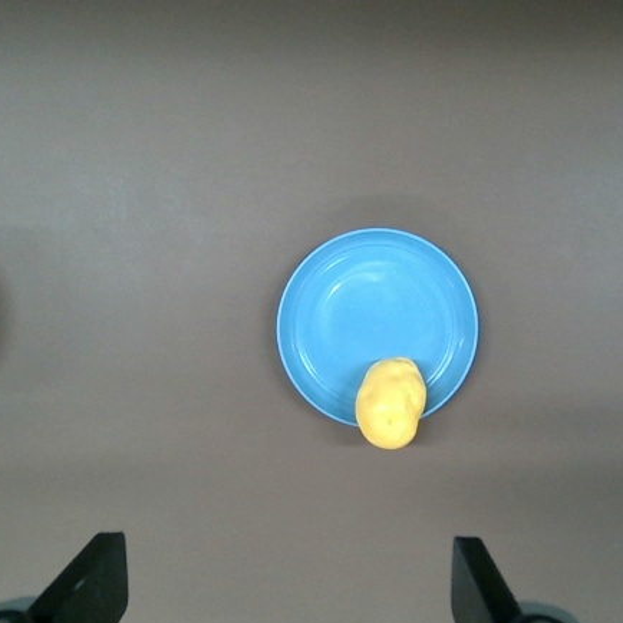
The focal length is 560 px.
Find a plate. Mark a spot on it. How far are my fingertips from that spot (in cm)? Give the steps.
Where the fingertips would meet: at (294, 549), depth ≈ 16.4 cm
Plate: at (376, 294), depth ≈ 56.9 cm
Forward = object depth - fingertip depth = 56.9 - 16.4 = 40.5 cm
Right of the fingertips ≈ 5.8 cm
Down from the fingertips ≈ -11.3 cm
Straight-line distance = √(forward² + right² + down²) = √(40.5² + 5.8² + (-11.3)²) = 42.4 cm
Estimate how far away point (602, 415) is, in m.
0.573
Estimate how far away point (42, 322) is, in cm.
60.0
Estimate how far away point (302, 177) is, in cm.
57.0
